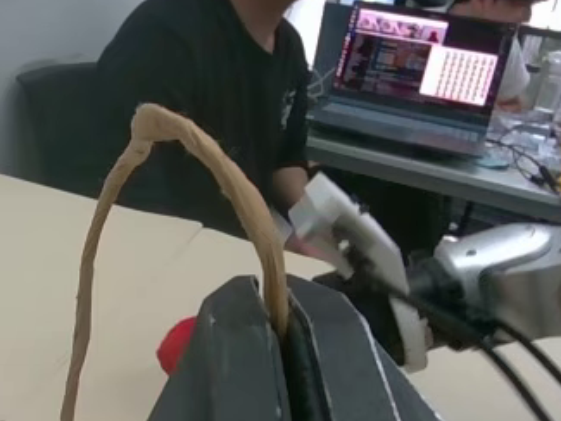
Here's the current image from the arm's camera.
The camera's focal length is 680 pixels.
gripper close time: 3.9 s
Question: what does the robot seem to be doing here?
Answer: holding a bent tan strip over the table

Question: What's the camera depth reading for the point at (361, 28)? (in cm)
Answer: The point at (361, 28) sits 142.1 cm from the camera.

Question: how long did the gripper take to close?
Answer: 3.9 s

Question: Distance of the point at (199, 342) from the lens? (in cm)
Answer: The point at (199, 342) appears at a camera distance of 7.4 cm.

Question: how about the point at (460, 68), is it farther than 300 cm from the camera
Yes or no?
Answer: No

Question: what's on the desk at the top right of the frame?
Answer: an open laptop

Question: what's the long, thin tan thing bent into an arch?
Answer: It looks like a strip of twisted brown paper or cord.

